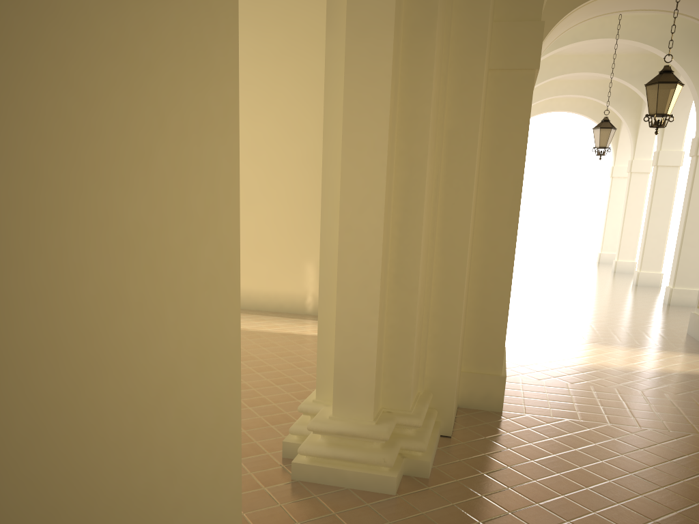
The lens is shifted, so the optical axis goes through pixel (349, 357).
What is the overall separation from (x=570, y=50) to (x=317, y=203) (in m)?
10.7

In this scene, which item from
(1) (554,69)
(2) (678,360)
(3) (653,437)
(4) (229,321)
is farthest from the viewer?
(1) (554,69)

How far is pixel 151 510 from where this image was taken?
497 millimetres

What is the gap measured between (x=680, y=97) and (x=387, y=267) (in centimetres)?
1635

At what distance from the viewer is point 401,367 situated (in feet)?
16.8

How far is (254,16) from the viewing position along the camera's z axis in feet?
35.2

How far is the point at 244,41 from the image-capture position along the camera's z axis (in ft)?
35.7

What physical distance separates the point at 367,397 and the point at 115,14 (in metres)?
4.55

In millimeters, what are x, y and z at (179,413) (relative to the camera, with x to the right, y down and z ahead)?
(-150, 49, 527)

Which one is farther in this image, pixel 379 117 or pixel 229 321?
pixel 379 117

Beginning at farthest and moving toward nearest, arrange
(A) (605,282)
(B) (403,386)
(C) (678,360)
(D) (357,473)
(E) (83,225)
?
(A) (605,282)
(C) (678,360)
(B) (403,386)
(D) (357,473)
(E) (83,225)

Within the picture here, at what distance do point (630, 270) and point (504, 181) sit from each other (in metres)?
18.2

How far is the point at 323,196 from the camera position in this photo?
4.94 m

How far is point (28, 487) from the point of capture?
1.17 feet

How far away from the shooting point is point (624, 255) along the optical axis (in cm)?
2201

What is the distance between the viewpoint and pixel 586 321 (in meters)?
12.4

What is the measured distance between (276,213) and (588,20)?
21.6 ft

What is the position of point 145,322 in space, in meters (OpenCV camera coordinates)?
(-0.16, -0.03, 0.46)

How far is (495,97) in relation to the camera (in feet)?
19.8

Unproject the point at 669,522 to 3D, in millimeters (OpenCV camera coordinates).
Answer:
(2425, 1249, 4522)

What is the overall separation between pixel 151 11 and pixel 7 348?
0.27 meters

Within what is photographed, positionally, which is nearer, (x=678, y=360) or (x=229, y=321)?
(x=229, y=321)

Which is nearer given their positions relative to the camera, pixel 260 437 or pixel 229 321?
pixel 229 321
